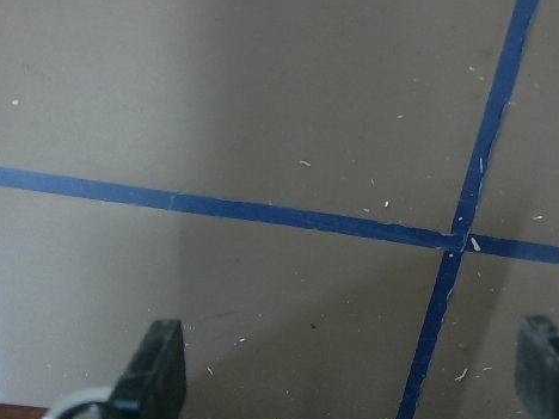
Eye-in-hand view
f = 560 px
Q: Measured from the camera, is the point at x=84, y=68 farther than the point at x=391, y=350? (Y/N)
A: N.
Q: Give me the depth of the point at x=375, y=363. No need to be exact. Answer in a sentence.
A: From the viewpoint of this photo, the point at x=375, y=363 is 306 mm away.
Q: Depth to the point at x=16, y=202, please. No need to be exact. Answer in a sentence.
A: In this image, the depth of the point at x=16, y=202 is roughly 281 mm.
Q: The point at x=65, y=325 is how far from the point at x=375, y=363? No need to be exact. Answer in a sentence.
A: The direct distance between the point at x=375, y=363 and the point at x=65, y=325 works out to 169 mm.
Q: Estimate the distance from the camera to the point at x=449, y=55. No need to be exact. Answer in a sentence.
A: Measured from the camera, the point at x=449, y=55 is 237 mm away.
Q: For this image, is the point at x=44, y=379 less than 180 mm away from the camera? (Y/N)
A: N.
